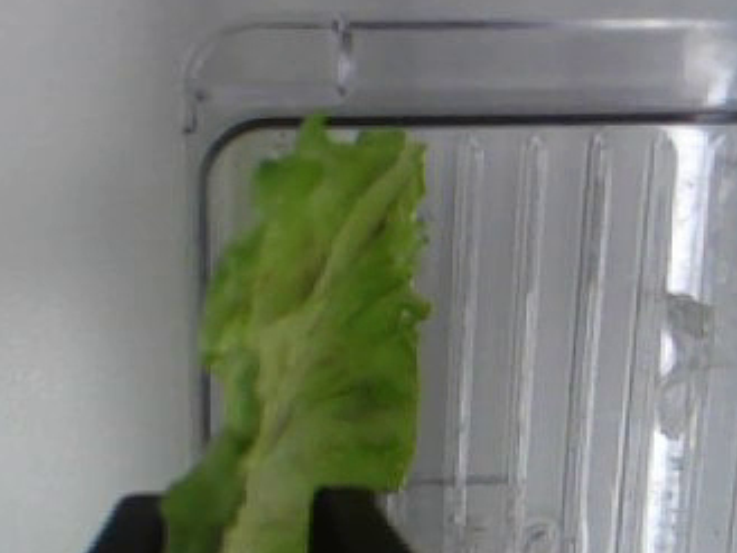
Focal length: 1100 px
Is the spot at 596,251 nearer than 10 cm to the camera or not? no
What is the distance between the camera and the spot at 124,251, in centimeters? A rough figure will do. Just the number. 19
does the spot at 104,119 sit further than 8.7 cm away from the lens yes
In this picture, how far from the camera is the spot at 467,115, in centimeters? A rough figure will do. Just the number. 19
Give me the direct distance from the spot at 467,115 to the spot at 104,119. Give it in centimeters. A rough figure will do. Just the number. 6
Depth reading at the spot at 30,419, in centimeters? A rough figure will do. Just the number. 19
Need depth of the spot at 50,278 from the camera. Give it in centimeters. A rough figure will do. Just the number. 18
